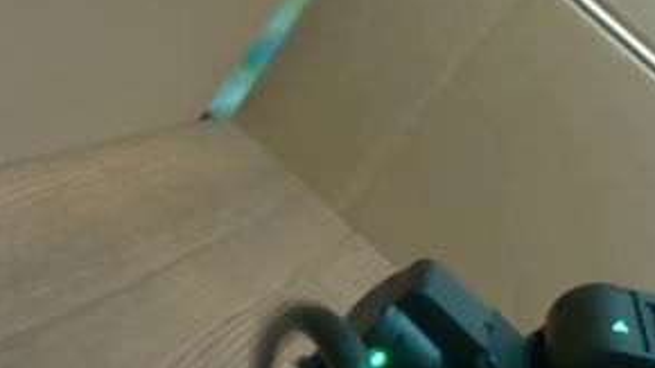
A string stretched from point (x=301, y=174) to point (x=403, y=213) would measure 16.2 centimetres.
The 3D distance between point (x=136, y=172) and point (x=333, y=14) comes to 35.1 centimetres.
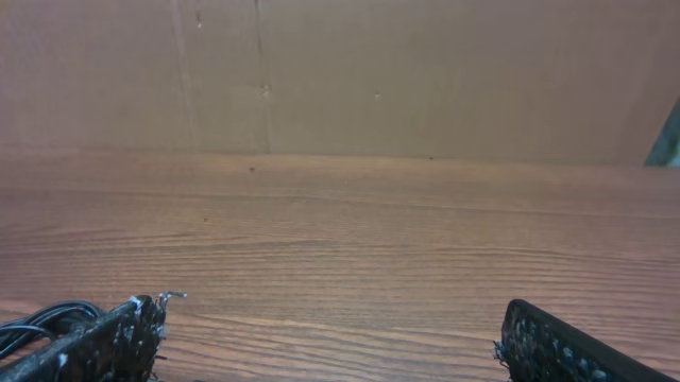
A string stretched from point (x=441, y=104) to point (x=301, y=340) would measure 45.3 centimetres.
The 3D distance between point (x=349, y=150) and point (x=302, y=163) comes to 9.3 centimetres.
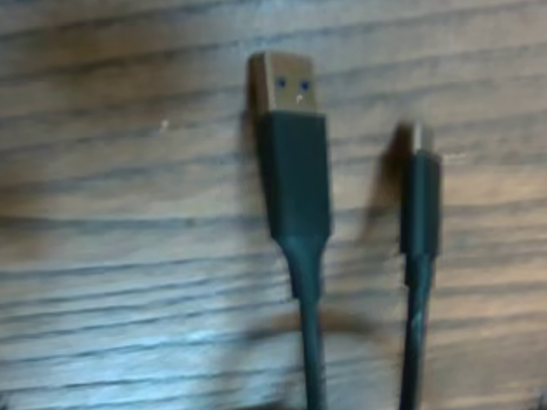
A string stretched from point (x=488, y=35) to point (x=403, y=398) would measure 9.5 centimetres.
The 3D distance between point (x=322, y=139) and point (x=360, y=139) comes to 1.6 centimetres.
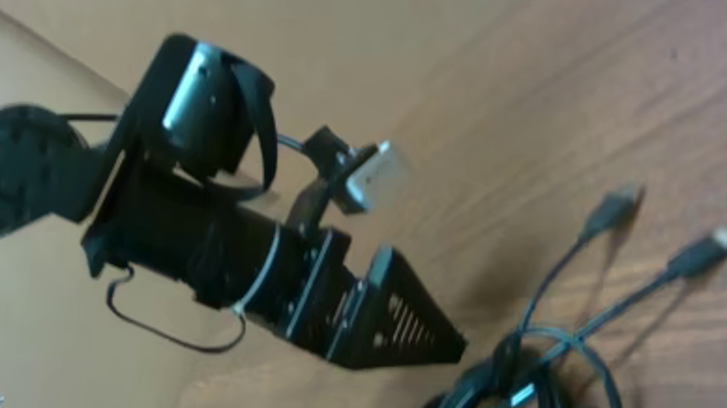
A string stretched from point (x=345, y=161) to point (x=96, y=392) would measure 73.5 centimetres.
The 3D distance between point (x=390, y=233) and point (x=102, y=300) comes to 56.4 centimetres.
